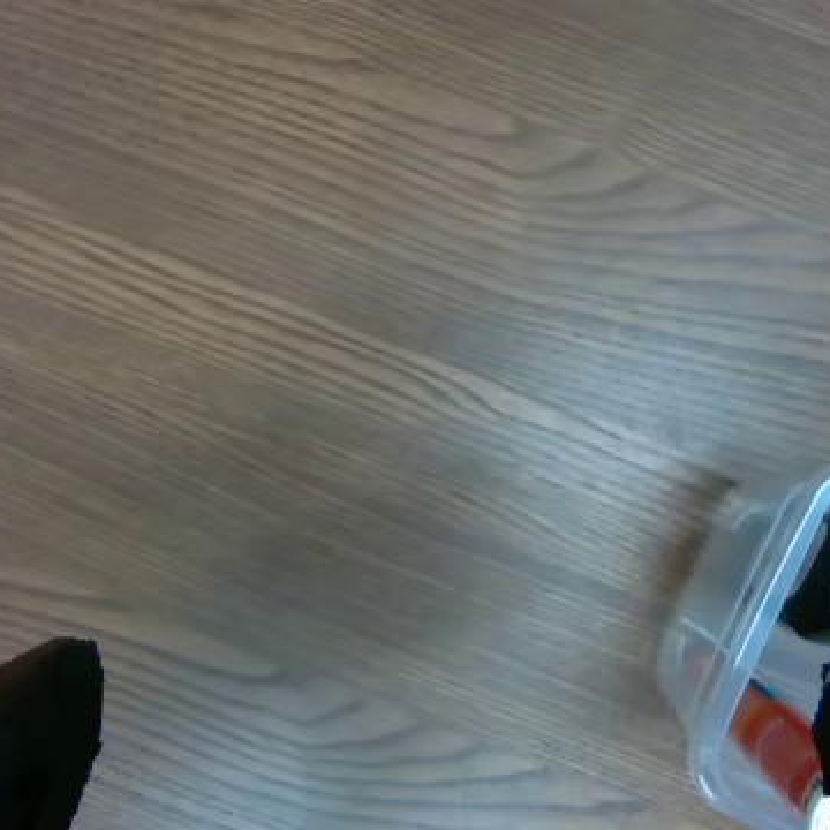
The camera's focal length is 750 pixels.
Q1. Are my finger tips less than 400 mm off from the container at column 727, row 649?
(A) No
(B) Yes
A1. (B) Yes

